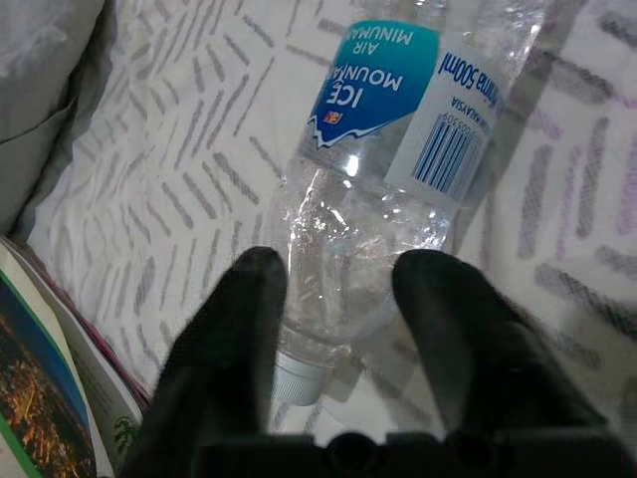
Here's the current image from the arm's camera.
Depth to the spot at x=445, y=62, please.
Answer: 4.3 inches
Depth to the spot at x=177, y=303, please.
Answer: 8.2 inches
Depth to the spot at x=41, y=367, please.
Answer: 9.7 inches
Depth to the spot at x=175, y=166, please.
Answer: 8.9 inches
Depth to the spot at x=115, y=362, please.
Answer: 8.8 inches
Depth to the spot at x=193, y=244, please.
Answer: 8.2 inches
